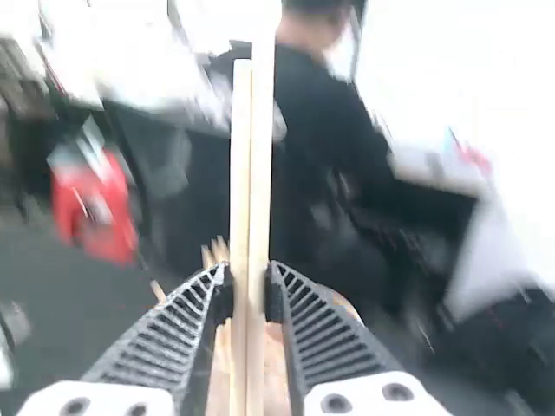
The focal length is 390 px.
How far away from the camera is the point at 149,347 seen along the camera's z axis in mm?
89

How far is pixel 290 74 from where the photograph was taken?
750 mm

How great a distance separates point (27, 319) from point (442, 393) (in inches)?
19.02

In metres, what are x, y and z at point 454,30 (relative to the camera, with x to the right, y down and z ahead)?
(0.774, -0.730, 1.680)

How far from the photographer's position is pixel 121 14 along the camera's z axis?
2.109m

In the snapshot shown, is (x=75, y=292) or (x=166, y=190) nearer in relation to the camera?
(x=75, y=292)

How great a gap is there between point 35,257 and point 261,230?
0.577 meters

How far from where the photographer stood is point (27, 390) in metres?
0.384

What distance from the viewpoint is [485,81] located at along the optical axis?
167.3 cm

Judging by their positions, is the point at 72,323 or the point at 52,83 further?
the point at 52,83

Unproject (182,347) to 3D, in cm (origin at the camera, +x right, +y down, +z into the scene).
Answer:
(-2.1, 3.3, 9.1)

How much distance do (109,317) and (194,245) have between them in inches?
15.21

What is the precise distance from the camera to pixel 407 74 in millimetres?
1833

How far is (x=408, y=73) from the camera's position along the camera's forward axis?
1830mm

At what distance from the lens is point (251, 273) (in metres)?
0.132

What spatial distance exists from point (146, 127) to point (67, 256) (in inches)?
12.60

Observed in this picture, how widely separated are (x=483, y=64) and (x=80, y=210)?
1.833 m

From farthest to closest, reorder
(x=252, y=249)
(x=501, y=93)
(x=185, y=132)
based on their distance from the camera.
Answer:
1. (x=501, y=93)
2. (x=185, y=132)
3. (x=252, y=249)

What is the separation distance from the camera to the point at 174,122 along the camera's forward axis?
0.772m

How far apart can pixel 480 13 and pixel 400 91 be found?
17.13 inches

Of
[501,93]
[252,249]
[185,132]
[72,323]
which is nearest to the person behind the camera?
[252,249]

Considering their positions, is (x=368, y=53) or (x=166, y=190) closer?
(x=166, y=190)

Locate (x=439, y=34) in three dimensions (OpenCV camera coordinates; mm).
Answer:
(723, -731, 1718)
